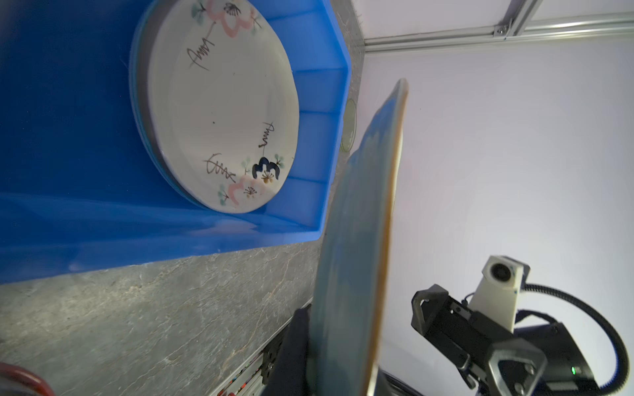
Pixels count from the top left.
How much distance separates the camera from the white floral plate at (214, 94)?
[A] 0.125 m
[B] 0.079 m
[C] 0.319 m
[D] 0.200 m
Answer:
D
